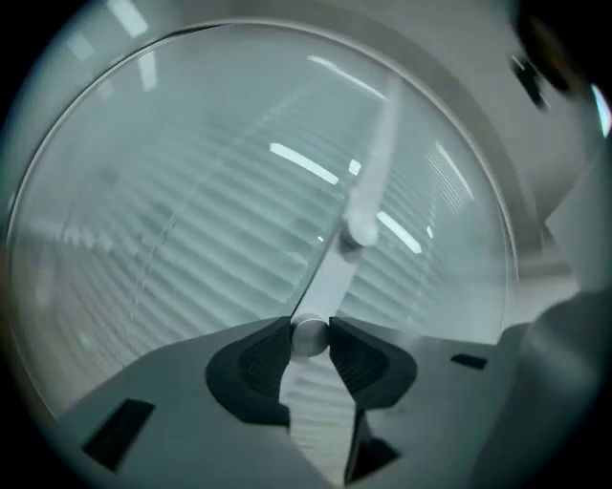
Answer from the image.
Distance of the surface at <278, 218> from camera < 24 cm? Write 1 for yes and 0 for no.
1
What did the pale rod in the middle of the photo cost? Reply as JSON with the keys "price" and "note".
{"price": null, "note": "The price can't be told from the photo."}
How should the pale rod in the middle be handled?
Hold it gently; don't bend or yank it.
Which object, the tilt wand near <330, 276> or the surface at <425, 157>, has more distance to the camera?
surface at <425, 157>
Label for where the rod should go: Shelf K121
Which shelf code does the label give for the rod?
The label gives shelf code K121.
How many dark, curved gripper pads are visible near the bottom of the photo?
Two pads.
